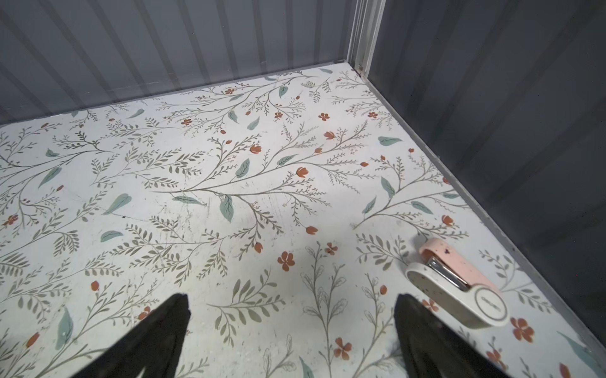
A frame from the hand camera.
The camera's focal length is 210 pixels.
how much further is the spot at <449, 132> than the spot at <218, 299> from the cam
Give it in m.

0.109

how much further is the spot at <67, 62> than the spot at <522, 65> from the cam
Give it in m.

0.131

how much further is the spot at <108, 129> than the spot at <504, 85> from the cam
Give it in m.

0.103

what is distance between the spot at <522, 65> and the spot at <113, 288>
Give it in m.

0.439

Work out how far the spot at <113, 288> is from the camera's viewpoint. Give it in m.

0.198

